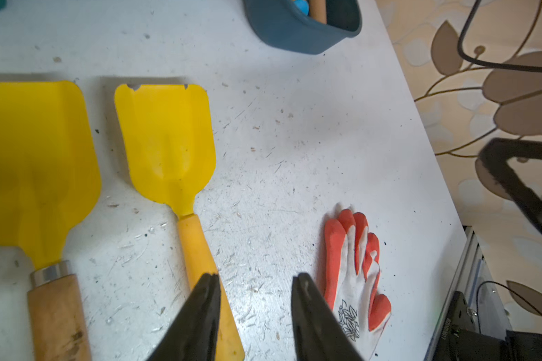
- sideways and up-down gripper shift to the yellow shovel at (165,137): left 72 millimetres and up 15 millimetres
- axial distance tip to the yellow shovel at (165,137): 108 millimetres
